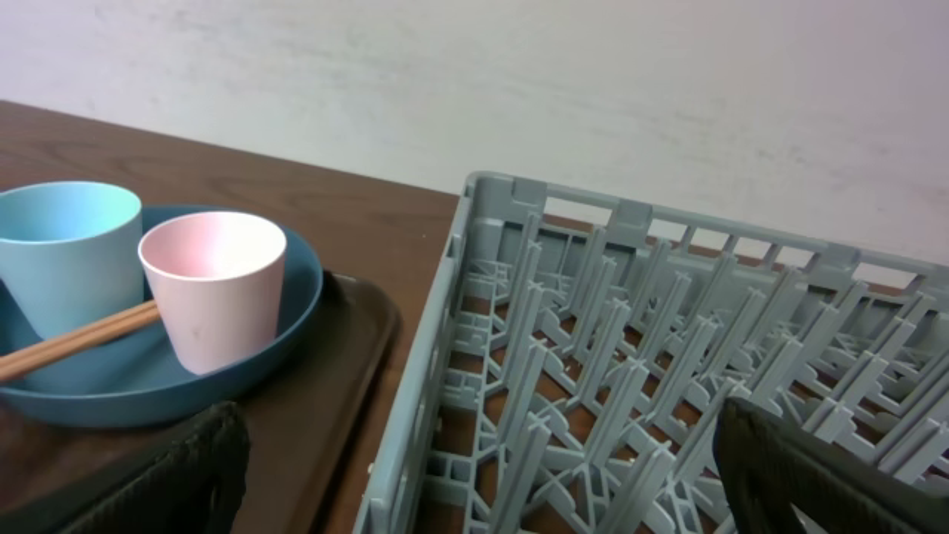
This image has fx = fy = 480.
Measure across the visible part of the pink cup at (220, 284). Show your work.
Physical size ≈ 6.9 cm
Endpoints: (159, 307), (283, 261)
Size in the image = √((283 - 159)² + (307 - 261)²) = 132 px
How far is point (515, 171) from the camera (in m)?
0.602
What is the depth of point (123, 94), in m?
0.618
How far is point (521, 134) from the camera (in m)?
0.580
